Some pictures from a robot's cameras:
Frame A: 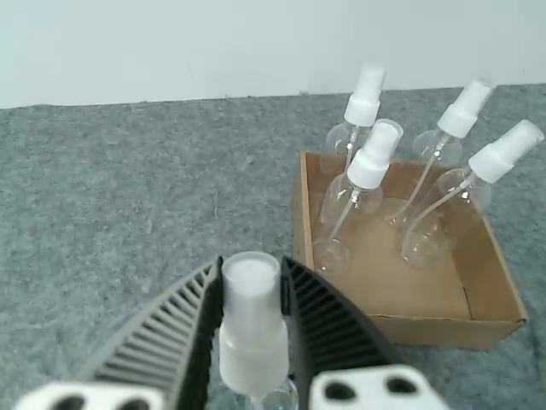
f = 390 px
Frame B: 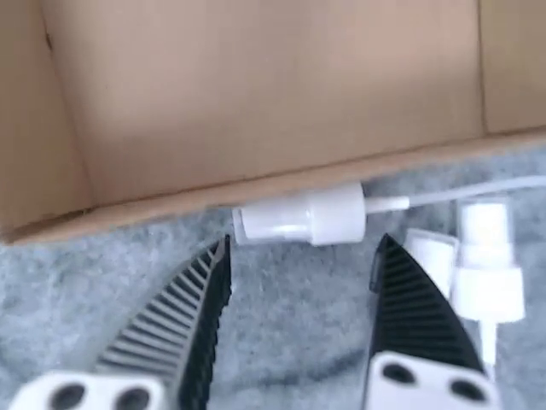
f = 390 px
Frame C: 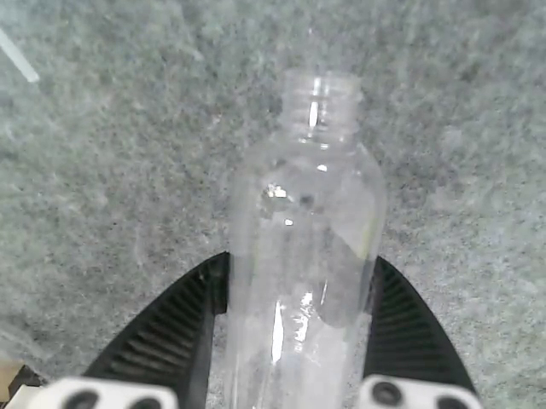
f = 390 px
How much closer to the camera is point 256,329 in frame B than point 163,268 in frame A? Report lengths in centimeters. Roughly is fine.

14 cm.

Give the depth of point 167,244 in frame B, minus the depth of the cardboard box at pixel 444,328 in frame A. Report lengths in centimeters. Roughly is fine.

-11 cm.

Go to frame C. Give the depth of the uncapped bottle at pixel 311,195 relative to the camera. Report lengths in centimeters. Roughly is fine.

Roughly 13 cm.

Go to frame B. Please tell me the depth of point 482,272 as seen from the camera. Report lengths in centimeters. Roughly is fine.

Roughly 14 cm.

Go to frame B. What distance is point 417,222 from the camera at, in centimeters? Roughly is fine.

Roughly 16 cm.

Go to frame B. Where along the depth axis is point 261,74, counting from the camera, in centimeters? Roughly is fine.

Roughly 16 cm.

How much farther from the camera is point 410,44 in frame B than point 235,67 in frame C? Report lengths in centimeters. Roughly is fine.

3 cm.

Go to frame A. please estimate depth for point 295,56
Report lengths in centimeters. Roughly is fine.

Roughly 46 cm.

